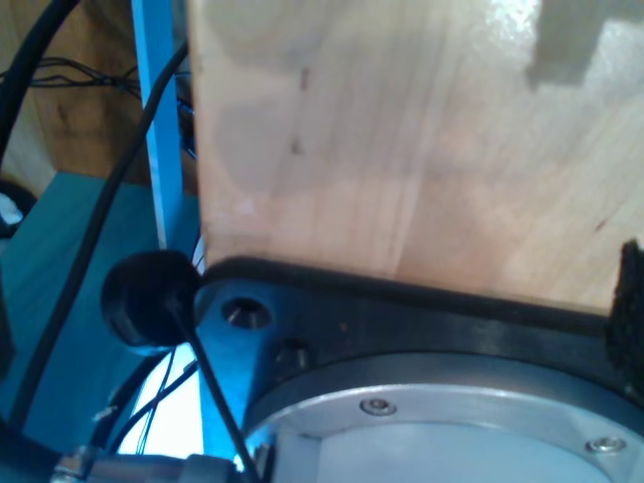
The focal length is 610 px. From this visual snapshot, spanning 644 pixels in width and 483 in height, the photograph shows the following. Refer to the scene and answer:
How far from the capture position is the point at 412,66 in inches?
3.89

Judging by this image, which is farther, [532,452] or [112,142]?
[112,142]

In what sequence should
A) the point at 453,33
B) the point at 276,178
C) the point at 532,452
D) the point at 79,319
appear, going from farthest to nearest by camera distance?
1. the point at 79,319
2. the point at 532,452
3. the point at 276,178
4. the point at 453,33

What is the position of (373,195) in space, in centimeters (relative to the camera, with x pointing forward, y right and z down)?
(11.8, 1.0, -1.0)

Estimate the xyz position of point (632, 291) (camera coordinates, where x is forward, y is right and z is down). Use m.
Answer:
(0.124, 0.063, 0.009)

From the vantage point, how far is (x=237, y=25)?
0.10 metres

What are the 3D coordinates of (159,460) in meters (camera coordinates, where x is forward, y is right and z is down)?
(0.158, -0.041, 0.055)

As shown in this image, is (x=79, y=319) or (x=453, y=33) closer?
(x=453, y=33)

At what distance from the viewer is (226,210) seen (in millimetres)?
126

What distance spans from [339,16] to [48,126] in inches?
42.12

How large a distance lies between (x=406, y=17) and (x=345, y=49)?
11mm

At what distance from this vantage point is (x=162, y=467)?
6.13 inches

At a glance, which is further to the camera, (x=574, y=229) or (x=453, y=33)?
(x=574, y=229)

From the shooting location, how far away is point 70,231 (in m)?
1.11

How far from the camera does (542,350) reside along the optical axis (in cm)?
13.5

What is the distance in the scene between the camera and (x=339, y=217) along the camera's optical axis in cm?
12.3

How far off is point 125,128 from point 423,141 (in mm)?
996

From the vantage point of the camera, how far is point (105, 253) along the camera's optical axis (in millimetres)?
1077

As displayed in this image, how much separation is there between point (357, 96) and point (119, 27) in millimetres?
875

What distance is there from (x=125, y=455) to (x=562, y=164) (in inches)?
4.96

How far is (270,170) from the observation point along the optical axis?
4.60 inches

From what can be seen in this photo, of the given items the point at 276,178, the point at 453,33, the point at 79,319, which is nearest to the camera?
the point at 453,33
